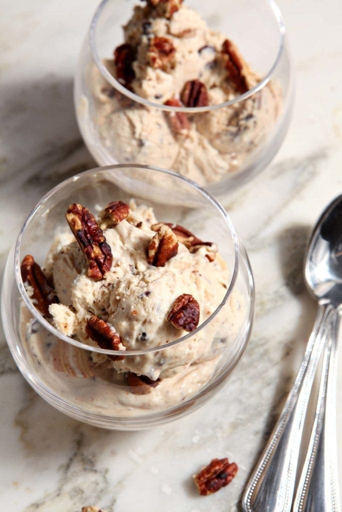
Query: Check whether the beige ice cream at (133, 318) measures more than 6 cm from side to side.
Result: yes
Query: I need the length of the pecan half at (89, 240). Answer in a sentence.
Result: The estimate for the length of the pecan half at (89, 240) is 3.0 cm.
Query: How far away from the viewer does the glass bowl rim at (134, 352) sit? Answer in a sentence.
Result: The photo places the glass bowl rim at (134, 352) at a depth of 36.4 cm.
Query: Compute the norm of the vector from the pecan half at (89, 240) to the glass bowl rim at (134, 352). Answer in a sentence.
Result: The distance from the pecan half at (89, 240) to the glass bowl rim at (134, 352) is 5.3 cm.
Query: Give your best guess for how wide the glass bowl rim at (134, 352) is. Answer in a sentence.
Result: Measured across, the glass bowl rim at (134, 352) comes to 8.4 cm.
